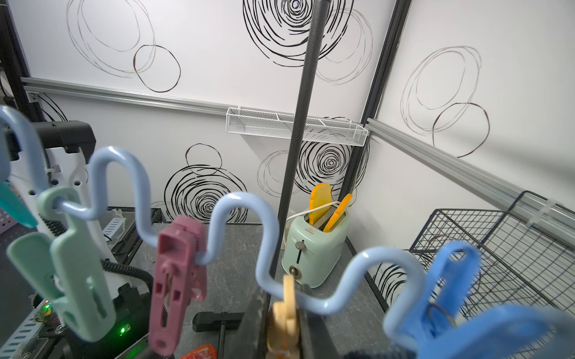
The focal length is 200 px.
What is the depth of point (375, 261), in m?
0.071
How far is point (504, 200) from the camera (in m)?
0.330
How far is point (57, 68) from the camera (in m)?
0.539
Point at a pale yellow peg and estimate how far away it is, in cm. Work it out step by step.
Position in the image: (287, 298)
Edges: (269, 316), (298, 316)
Size in pixels = 298 - 269 = 29 px
True size ≈ 1.1 cm
Distance from the camera = focal length · true size / size in pixels = 200 · 1.1 / 29 = 7.6 cm
